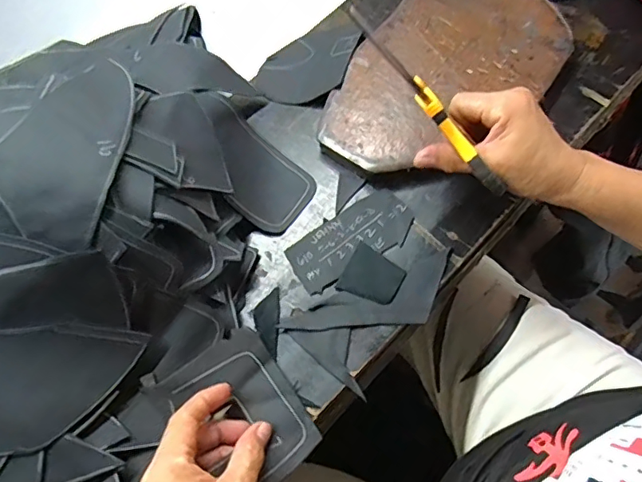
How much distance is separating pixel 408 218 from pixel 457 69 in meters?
0.158

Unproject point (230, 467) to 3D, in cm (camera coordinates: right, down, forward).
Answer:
(-5.6, 14.2, 34.2)

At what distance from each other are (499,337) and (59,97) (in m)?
0.419

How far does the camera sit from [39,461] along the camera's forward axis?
1.220 feet

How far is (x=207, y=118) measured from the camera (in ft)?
1.482

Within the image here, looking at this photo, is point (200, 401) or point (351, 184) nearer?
point (200, 401)

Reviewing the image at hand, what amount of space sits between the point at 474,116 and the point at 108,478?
37.0 cm

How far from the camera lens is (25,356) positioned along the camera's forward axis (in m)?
0.374

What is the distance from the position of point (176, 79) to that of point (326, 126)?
137mm

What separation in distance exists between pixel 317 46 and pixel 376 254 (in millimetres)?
236

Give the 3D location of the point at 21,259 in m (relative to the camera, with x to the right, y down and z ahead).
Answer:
(-0.190, 0.011, 0.353)

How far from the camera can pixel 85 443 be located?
1.249ft

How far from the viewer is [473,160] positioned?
14.81 inches

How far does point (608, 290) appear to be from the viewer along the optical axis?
1113 millimetres

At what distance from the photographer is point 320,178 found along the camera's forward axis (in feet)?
1.567

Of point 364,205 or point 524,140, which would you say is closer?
point 524,140

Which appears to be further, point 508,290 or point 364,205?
point 508,290

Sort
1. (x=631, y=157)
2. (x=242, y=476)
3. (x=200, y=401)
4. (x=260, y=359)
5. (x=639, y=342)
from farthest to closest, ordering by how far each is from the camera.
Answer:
(x=631, y=157), (x=639, y=342), (x=260, y=359), (x=200, y=401), (x=242, y=476)

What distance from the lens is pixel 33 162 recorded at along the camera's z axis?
1.164 feet

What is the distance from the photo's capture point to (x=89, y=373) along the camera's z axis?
38.8 centimetres

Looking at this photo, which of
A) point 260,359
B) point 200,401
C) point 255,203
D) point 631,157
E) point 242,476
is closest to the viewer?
point 242,476

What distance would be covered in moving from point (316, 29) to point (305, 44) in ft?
0.081

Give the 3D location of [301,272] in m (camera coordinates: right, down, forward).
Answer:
(-0.015, 0.026, 0.442)
